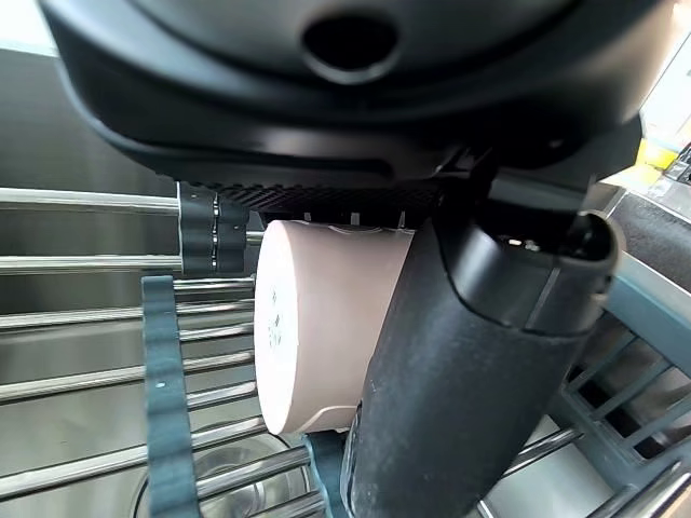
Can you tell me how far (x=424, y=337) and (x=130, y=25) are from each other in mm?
63

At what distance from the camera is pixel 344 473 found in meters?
0.09

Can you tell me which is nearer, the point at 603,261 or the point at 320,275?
the point at 603,261

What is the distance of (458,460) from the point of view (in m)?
0.07

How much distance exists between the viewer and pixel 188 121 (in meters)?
0.05

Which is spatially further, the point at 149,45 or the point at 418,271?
the point at 418,271

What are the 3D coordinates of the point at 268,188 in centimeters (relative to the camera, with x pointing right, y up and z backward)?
(-2.2, 2.0, -7.7)

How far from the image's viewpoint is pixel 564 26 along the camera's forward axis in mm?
42

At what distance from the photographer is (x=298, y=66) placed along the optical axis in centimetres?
4.4

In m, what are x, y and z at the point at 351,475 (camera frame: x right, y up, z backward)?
(-0.002, -0.051, -0.082)

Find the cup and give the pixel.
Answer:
(324, 325)

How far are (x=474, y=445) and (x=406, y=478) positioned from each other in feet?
0.06

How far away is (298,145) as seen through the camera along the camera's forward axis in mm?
54

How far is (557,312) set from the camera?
54 millimetres

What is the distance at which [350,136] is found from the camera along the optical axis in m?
0.05

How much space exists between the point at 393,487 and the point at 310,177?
7.0 cm

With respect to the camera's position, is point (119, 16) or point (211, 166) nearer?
point (119, 16)
